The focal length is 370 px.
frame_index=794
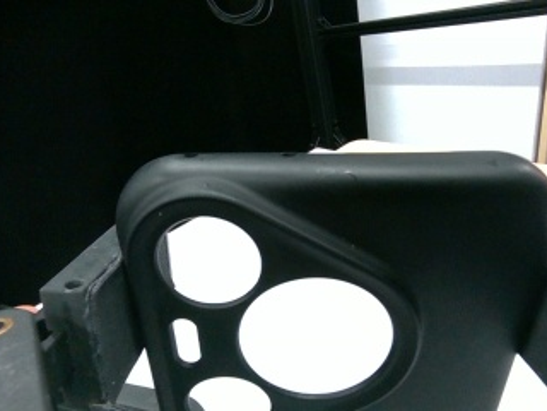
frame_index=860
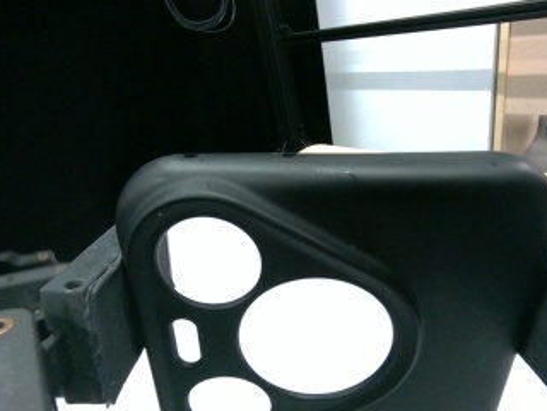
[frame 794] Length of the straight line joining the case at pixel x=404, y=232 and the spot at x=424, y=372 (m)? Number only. 0.03
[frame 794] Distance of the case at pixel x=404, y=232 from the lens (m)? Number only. 0.07
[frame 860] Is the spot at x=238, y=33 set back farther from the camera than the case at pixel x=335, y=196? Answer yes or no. Yes.
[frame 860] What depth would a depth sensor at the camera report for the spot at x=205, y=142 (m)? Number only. 1.52
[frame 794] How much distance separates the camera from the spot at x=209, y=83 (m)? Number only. 1.38
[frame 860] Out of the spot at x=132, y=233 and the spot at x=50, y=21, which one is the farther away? spot at x=50, y=21
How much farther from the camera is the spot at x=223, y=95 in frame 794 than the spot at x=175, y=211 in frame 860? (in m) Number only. 1.36
